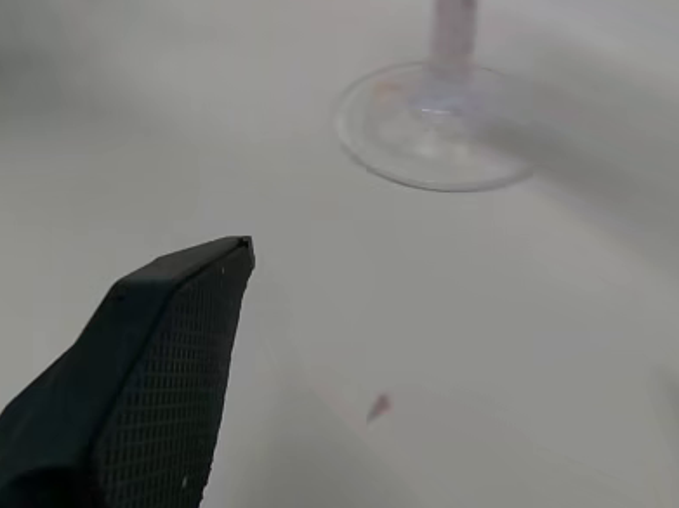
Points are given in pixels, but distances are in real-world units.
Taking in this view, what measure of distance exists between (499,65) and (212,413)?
0.18 metres

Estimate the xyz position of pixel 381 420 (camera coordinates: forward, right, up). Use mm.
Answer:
(132, 8, -31)

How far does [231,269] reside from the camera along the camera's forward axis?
9.5cm

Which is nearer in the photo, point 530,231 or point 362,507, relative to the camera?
point 362,507

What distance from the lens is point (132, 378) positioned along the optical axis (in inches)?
2.61

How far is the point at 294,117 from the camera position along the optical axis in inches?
8.29

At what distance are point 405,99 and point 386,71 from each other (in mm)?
19

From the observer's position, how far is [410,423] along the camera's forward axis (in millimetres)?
131

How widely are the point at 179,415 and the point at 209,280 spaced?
0.02 meters

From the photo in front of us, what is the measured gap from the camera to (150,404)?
0.07 meters

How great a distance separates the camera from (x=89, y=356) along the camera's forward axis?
6.8cm

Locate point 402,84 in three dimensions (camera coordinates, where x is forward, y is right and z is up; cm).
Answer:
(22.3, 2.1, 5.6)

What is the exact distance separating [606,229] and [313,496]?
101mm

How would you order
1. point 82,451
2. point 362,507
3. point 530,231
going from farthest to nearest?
point 530,231 → point 362,507 → point 82,451

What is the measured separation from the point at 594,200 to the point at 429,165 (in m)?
0.05

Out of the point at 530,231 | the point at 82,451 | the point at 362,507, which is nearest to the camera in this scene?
the point at 82,451

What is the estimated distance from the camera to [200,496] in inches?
3.28

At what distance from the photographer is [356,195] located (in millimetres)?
183

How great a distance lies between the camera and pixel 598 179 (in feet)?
0.60

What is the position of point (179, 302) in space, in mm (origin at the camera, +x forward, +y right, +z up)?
(77, -17, -5)

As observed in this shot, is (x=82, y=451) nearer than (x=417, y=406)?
Yes
